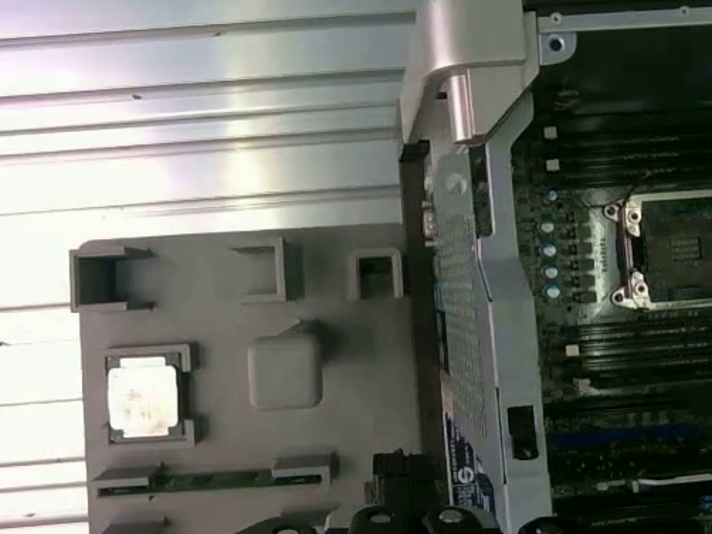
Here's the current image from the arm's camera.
Measured from the camera, point (528, 291) is 21 centimeters away.
In this image, the depth of the empty socket @ (685, 245) is roughly 35 centimeters.
The camera is separated from point (153, 309) by 37 centimeters.
The cpu @ (146, 395) has a depth from the camera of 35 centimeters.
